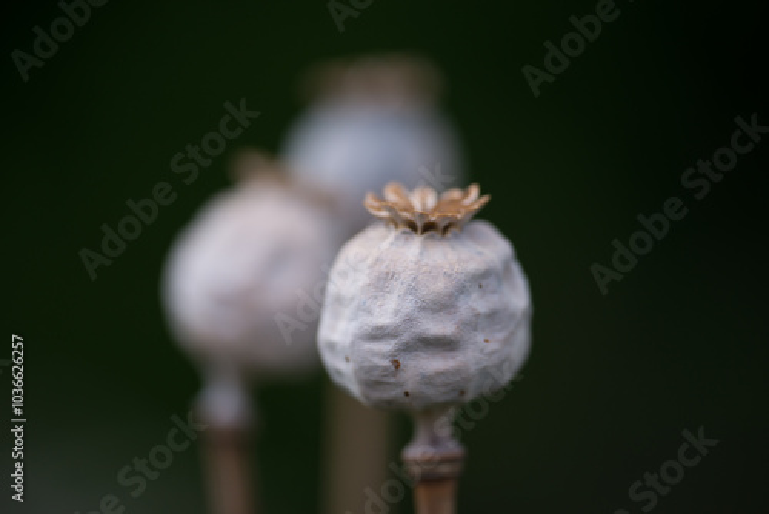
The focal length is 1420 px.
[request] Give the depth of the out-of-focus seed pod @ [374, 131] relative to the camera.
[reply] approximately 30.6 centimeters
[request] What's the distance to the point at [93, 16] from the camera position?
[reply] approximately 44.6 centimeters
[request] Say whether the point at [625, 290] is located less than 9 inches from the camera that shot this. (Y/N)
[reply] N
